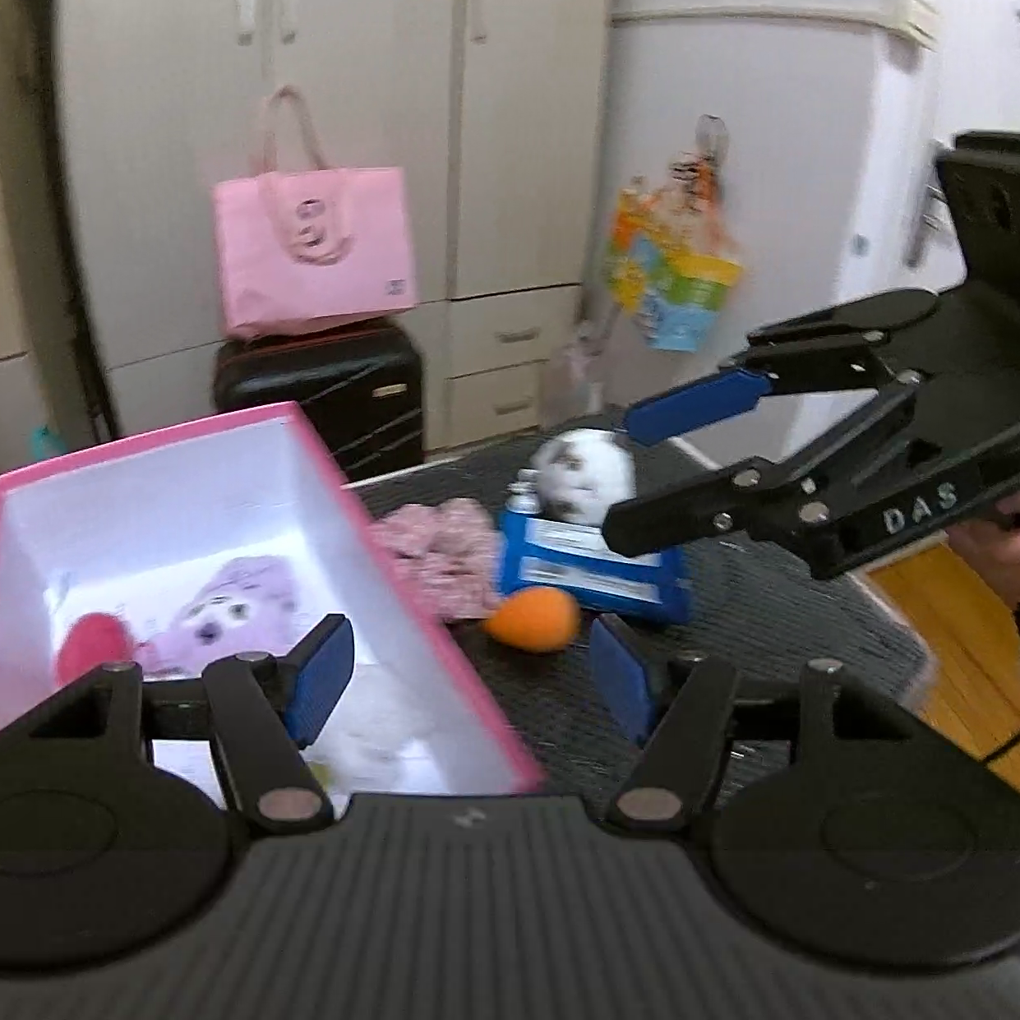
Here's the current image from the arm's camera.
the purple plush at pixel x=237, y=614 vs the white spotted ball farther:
The white spotted ball
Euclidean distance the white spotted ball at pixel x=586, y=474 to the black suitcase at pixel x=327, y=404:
64.2 centimetres
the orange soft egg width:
5.1 centimetres
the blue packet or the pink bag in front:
The blue packet
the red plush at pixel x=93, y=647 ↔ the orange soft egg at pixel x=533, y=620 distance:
25.4 centimetres
